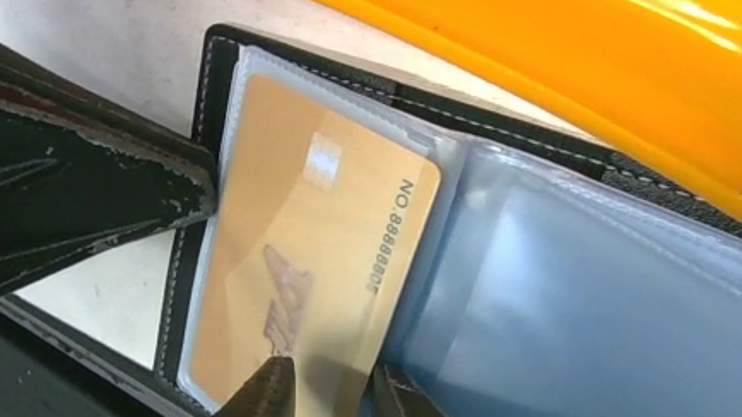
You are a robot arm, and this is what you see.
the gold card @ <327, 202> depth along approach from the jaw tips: 2.6 cm
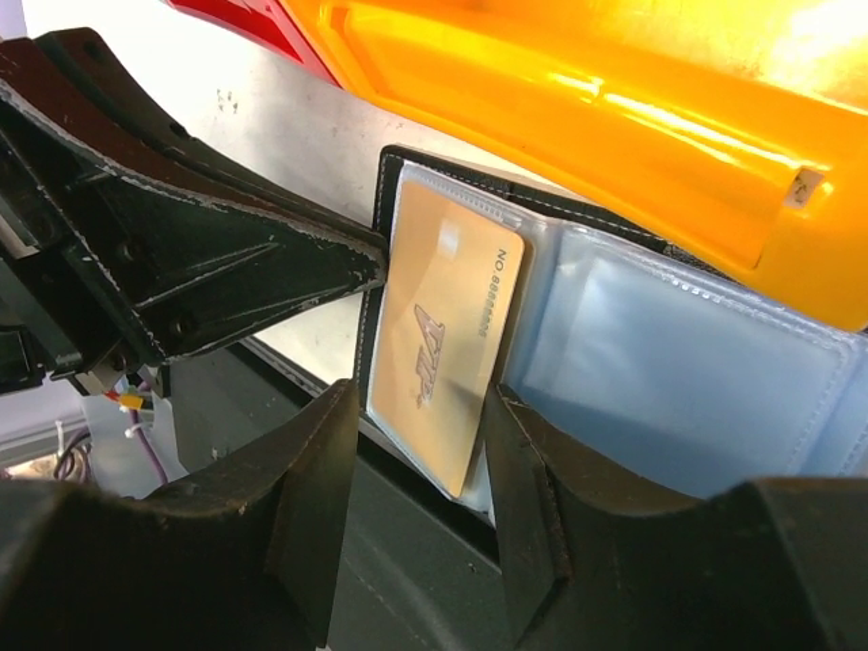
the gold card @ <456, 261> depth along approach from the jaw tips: 2.9 cm
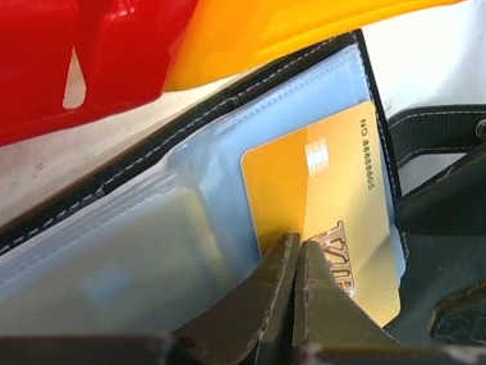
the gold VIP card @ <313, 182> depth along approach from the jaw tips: 1.9 cm
